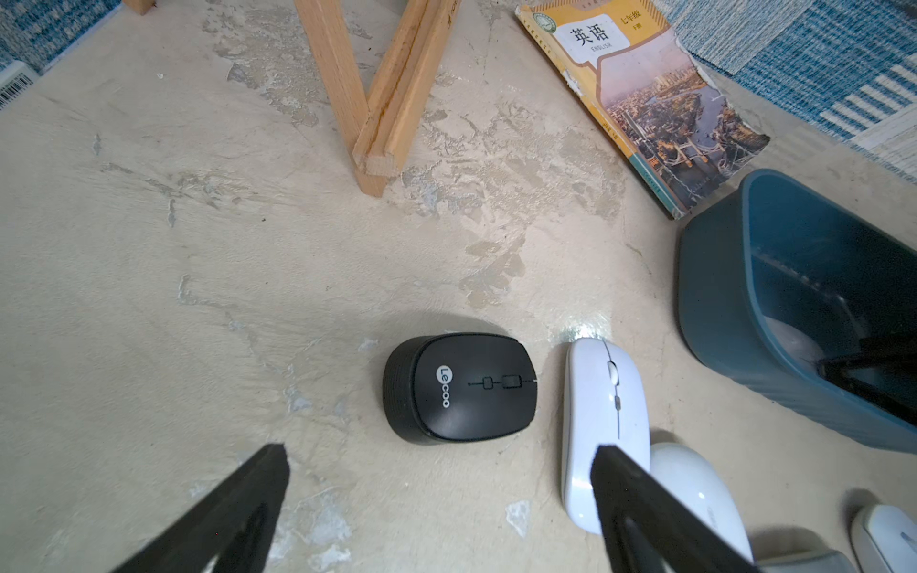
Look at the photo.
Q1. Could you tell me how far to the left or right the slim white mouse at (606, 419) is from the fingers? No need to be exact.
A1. Best guess: 100mm right.

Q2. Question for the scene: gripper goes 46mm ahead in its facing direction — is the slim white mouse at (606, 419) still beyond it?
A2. yes

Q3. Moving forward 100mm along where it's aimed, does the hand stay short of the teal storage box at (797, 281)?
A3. yes

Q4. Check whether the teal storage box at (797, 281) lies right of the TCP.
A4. yes

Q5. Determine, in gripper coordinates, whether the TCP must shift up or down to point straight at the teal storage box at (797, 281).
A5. Move down.

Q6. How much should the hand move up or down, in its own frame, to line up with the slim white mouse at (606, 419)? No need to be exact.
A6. Move 73mm down.

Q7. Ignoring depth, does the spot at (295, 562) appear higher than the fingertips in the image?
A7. No.

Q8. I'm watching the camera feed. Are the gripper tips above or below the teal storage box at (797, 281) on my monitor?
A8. The gripper tips appear below the teal storage box at (797, 281) in the image.

